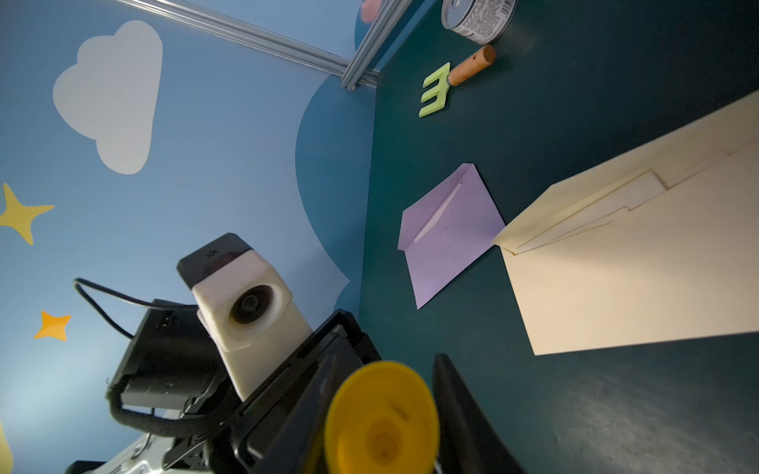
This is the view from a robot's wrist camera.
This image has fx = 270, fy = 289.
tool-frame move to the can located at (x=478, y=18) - 11.5 centimeters to the right / 15.1 centimeters up / 34.0 centimeters forward.
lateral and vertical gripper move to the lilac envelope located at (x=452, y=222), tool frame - 10.1 centimeters to the right / 9.2 centimeters down.
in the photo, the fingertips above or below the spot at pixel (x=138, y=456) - Above.
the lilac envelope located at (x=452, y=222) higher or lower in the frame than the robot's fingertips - Higher.
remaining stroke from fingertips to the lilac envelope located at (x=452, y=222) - 29.7 centimeters.
